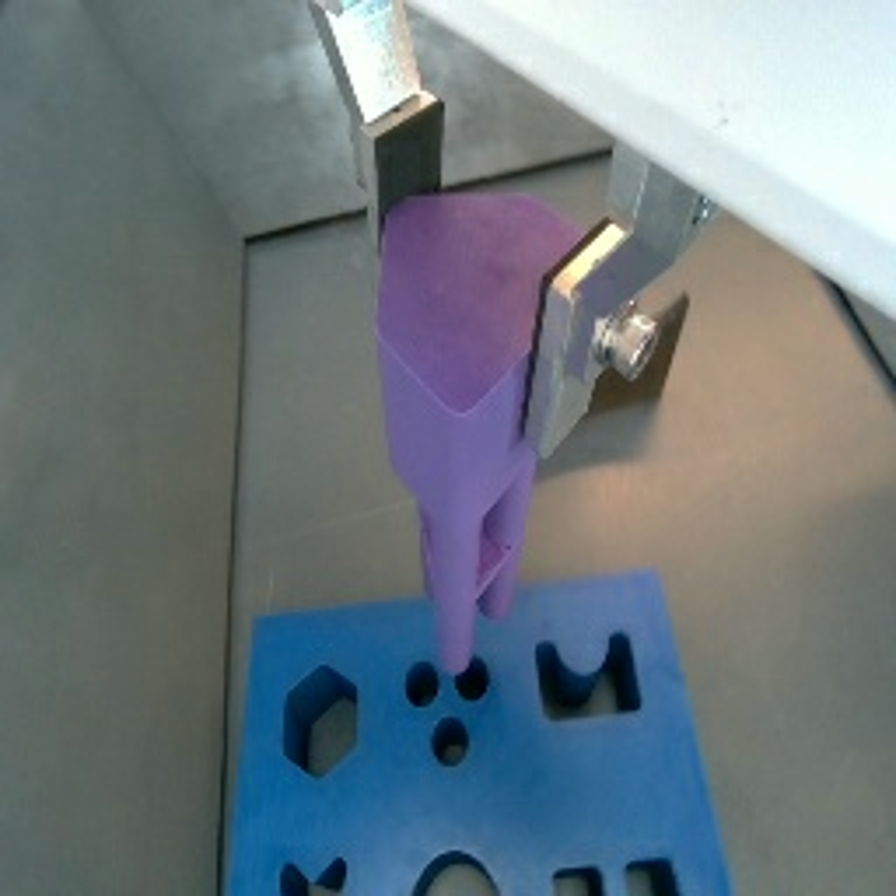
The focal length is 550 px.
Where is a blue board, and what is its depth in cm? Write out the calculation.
Position in the image: (568, 747)
Opposite edges: (246, 735), (694, 735)
Apparent span = 694 - 246 = 448 px
True span: about 22.7 cm
Distance = focal length * true span / apparent span = 550 * 22.7 / 448 = 27.9 cm
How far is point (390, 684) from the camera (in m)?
0.291
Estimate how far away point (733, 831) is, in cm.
29.2
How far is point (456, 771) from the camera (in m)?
0.270
